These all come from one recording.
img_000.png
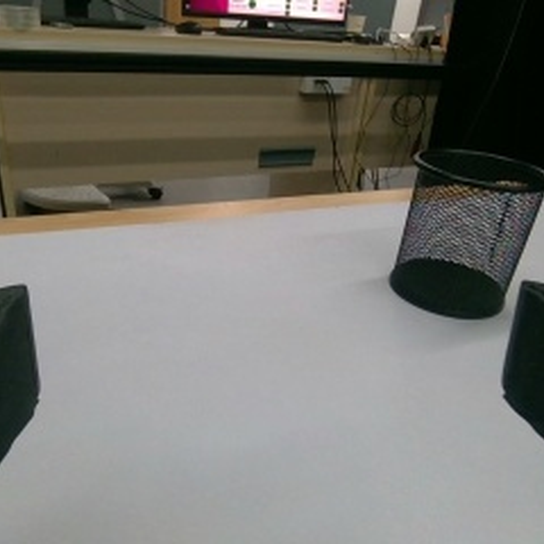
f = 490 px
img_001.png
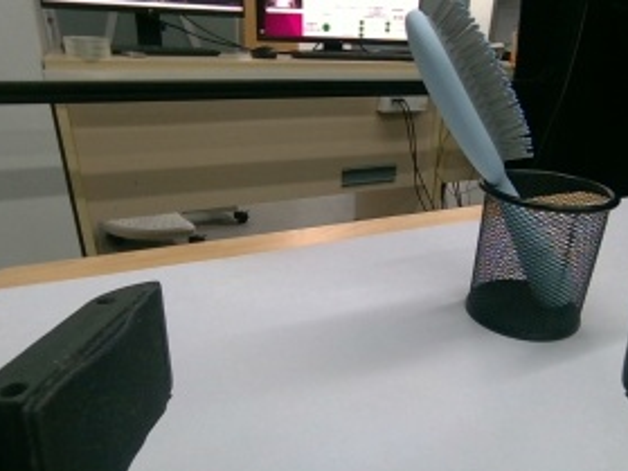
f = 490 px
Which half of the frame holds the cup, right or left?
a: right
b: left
a: right
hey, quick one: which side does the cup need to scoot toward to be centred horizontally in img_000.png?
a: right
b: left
b: left
